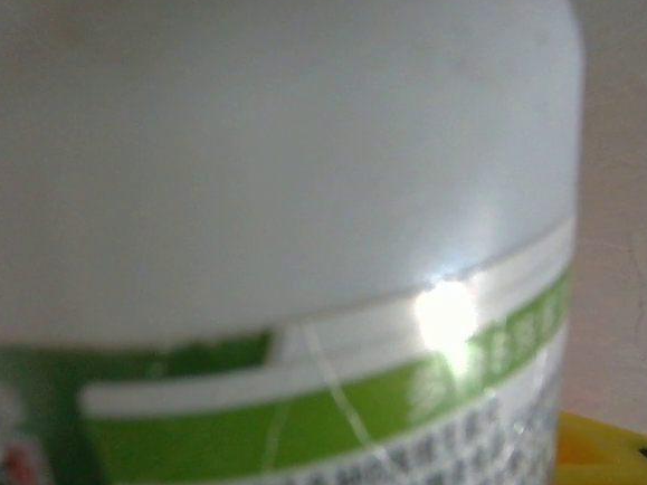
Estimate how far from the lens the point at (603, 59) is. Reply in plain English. Looking through the camera, the point at (603, 59) is about 6.4 cm away.
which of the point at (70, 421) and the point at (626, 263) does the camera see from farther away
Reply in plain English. Depth comparison of the point at (70, 421) and the point at (626, 263): the farther is the point at (626, 263).
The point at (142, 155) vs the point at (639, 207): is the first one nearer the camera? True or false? true
